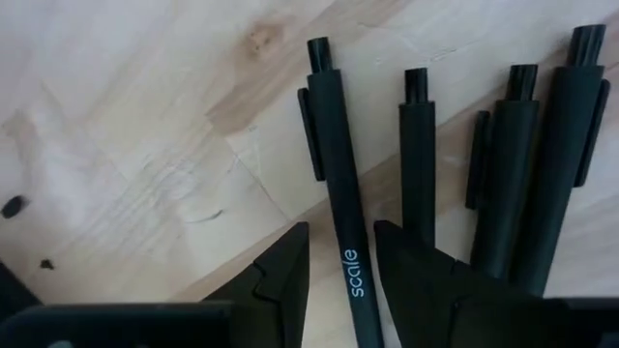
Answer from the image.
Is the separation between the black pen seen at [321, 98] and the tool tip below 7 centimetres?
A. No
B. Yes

B

